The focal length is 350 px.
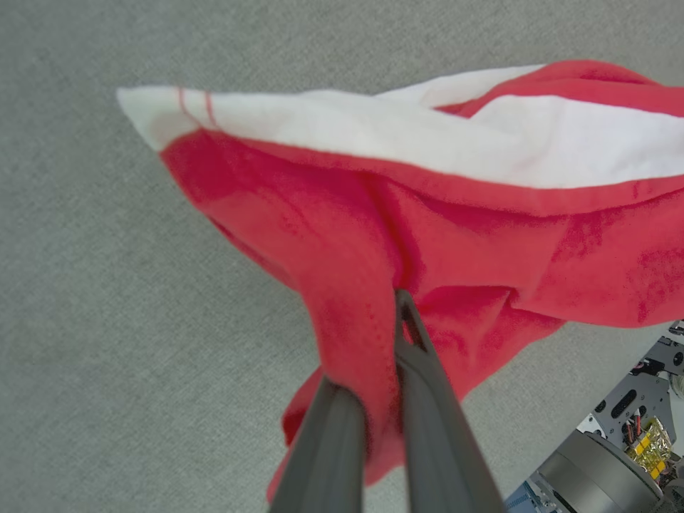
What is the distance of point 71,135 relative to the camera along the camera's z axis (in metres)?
0.180

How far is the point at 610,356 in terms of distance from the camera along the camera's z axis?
0.227m

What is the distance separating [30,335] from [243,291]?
10.5cm

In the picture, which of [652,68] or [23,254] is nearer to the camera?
[23,254]

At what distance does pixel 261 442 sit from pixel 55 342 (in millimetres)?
115

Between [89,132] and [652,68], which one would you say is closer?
[89,132]

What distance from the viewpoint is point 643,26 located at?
20.2 centimetres

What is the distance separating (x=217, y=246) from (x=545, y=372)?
21.4 cm

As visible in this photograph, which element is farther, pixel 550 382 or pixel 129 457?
pixel 550 382

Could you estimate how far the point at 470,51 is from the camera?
0.191 meters

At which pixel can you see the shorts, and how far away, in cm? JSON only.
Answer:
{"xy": [560, 242], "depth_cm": 19.1}

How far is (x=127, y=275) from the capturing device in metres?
0.182

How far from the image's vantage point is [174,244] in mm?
183

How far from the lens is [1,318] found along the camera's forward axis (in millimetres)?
180

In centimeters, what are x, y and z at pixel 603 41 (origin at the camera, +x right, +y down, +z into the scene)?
(16.2, -13.5, 19.9)

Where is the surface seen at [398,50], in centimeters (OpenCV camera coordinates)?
(3.0, -11.2, 18.7)

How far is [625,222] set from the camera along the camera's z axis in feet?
0.638

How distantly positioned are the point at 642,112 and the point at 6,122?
0.348 m
